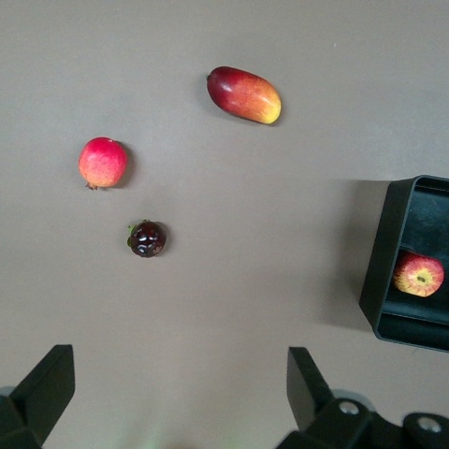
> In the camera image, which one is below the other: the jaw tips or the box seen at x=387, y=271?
the jaw tips
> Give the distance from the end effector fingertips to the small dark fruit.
435mm
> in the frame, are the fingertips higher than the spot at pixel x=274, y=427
yes
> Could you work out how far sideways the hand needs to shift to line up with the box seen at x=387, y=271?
right by 273mm
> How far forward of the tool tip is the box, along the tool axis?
350mm
